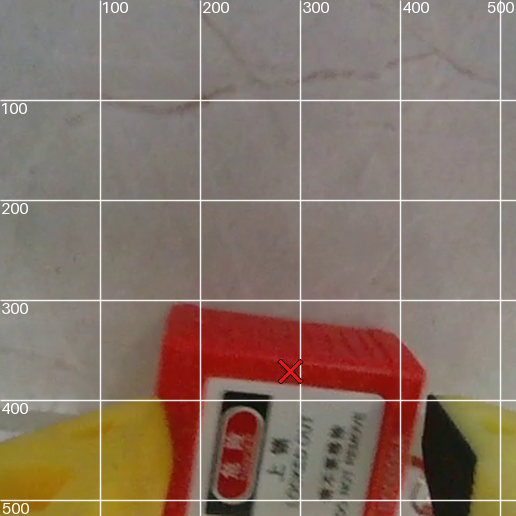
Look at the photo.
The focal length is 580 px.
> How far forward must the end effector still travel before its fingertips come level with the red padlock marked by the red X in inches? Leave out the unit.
0.2
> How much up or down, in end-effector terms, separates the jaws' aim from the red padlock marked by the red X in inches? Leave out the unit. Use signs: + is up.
0.3
